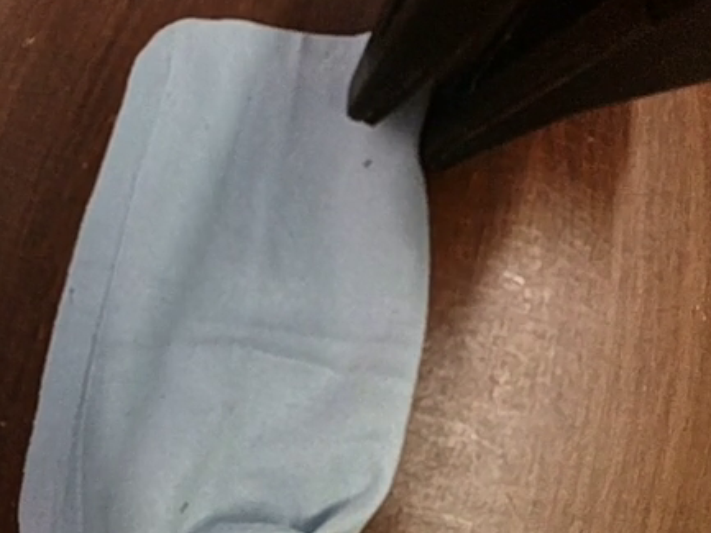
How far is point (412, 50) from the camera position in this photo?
84 mm

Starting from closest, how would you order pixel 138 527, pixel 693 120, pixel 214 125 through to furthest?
pixel 138 527 < pixel 214 125 < pixel 693 120

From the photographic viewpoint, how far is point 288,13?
0.402ft

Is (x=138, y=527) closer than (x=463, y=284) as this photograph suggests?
Yes

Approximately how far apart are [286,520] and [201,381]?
0.031m

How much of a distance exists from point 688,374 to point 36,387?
0.148 metres

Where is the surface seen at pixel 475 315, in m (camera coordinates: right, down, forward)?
(0.025, 0.010, 0.112)

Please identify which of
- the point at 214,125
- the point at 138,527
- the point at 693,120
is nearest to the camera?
the point at 138,527

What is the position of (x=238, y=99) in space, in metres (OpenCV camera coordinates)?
(-0.025, -0.036, 0.114)

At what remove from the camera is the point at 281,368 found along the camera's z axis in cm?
10.3

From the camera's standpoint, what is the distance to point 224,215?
0.108 metres

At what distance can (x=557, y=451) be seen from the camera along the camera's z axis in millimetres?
109

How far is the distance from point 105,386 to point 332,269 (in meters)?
0.050

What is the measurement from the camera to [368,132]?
0.373 ft

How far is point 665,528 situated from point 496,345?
0.065m

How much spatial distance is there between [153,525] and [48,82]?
0.332 feet

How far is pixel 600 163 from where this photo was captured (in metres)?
0.125

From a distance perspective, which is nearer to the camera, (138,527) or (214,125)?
(138,527)

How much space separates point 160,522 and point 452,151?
3.54 inches

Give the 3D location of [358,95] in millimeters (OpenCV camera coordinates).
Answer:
(1, -31, 98)

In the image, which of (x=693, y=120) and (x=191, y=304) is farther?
(x=693, y=120)

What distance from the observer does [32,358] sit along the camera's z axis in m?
0.098

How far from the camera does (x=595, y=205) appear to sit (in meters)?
0.122
